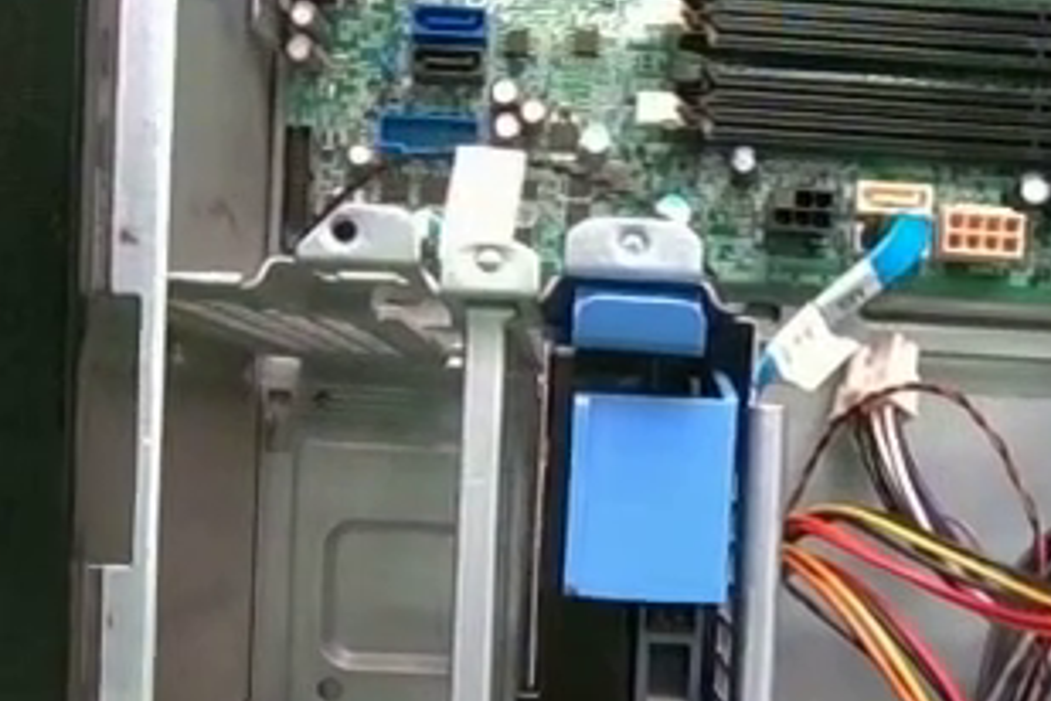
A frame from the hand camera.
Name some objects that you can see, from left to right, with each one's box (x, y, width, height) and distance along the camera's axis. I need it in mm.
- silver metal bracket: [296, 201, 136, 75], 167 mm
- silver metal bracket: [435, 242, 106, 61], 169 mm
- silver metal bracket: [565, 218, 139, 64], 167 mm

